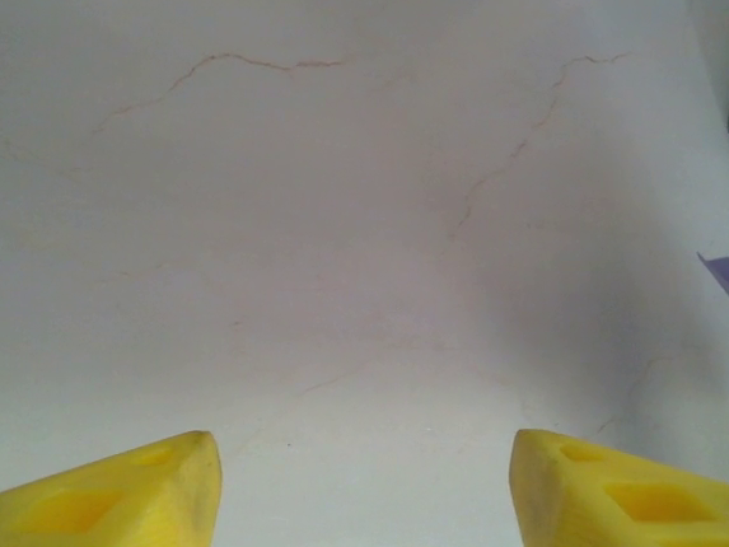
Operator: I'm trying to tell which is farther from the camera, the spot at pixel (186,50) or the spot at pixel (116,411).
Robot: spot at pixel (186,50)
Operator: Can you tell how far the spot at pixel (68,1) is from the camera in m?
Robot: 0.218
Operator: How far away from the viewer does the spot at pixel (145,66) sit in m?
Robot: 0.228
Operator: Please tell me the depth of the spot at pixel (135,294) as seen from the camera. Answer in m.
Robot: 0.214
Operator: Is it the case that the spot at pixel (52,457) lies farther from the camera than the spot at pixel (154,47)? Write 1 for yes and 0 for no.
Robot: 0
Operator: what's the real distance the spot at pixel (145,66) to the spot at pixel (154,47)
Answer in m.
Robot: 0.011
